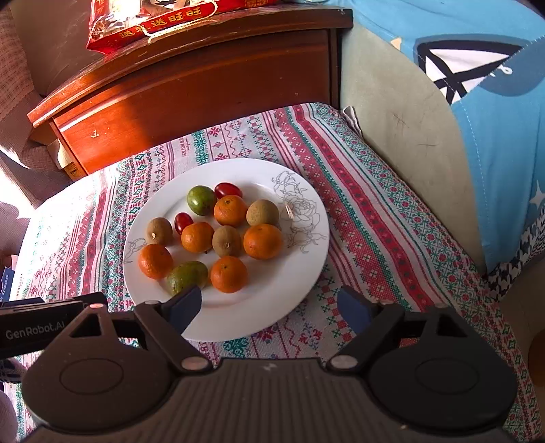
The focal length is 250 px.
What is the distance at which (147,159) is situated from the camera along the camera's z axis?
0.335 m

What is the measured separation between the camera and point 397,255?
0.198 m

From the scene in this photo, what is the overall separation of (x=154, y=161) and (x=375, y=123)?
0.313m

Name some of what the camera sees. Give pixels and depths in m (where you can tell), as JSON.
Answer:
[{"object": "red snack bag", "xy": [153, 20]}, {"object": "white plate", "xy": [306, 258], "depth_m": 0.208}, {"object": "green fruit", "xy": [186, 277], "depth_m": 0.194}, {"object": "blue cushion", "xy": [477, 102]}]

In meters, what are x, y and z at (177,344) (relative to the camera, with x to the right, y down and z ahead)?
(-0.026, 0.033, 0.064)

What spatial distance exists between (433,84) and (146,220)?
31.8 centimetres

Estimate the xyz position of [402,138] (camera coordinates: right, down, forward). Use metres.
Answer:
(0.149, -0.101, 0.243)

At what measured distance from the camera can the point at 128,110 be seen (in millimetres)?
295

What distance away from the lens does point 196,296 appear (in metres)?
0.120

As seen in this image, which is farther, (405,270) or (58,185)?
(58,185)

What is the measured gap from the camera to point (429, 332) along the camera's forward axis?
0.062 metres

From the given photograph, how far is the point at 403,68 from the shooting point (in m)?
0.192

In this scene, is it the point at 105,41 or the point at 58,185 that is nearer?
the point at 105,41

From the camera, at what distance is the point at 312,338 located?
179mm

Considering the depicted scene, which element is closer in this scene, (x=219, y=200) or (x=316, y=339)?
(x=316, y=339)

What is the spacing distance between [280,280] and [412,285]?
0.373ft

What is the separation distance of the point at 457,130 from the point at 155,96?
1.173 ft

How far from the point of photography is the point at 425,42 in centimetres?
14.2
